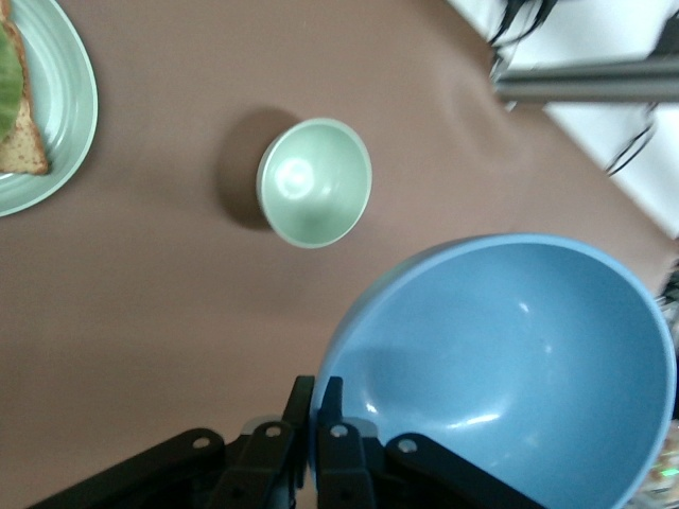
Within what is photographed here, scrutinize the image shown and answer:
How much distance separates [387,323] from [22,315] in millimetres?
358

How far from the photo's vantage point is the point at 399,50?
0.510 metres

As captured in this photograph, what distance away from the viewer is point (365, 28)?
47.4 centimetres

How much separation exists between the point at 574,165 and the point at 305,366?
680 millimetres

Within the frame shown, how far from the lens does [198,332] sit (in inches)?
18.27

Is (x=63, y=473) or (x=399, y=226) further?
(x=399, y=226)

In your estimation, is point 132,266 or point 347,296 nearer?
point 132,266

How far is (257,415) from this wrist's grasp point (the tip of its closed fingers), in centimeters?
42.5

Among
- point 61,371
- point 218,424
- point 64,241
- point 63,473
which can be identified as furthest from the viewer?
point 218,424

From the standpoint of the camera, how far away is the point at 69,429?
1.357ft

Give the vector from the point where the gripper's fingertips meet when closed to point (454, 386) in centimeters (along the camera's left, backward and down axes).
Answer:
(-6.1, -2.3, -0.4)

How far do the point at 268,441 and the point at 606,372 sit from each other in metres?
0.137

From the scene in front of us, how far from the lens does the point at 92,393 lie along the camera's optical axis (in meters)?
0.416

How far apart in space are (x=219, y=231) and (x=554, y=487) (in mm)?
374

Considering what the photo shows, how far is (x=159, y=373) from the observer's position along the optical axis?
45.1cm

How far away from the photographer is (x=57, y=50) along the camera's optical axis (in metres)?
0.314

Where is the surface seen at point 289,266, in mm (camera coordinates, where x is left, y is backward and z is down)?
(67, -510, 9)

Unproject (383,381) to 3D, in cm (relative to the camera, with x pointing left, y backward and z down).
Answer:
(-1.8, -18.1, 5.4)

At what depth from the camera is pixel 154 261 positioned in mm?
413

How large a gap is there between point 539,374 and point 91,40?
404 millimetres

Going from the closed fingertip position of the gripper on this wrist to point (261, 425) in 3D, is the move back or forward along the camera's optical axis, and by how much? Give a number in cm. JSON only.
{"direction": "back", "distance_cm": 4.2}

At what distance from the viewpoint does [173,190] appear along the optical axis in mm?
405

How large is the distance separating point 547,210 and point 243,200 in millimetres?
646

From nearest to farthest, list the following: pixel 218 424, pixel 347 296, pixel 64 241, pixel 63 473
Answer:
pixel 64 241 < pixel 63 473 < pixel 218 424 < pixel 347 296

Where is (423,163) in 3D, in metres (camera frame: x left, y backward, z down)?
(-0.116, -0.590, -0.137)

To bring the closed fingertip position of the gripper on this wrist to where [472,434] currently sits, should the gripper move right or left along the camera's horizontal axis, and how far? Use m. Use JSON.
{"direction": "right", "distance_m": 0.070}

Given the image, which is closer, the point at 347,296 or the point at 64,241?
the point at 64,241
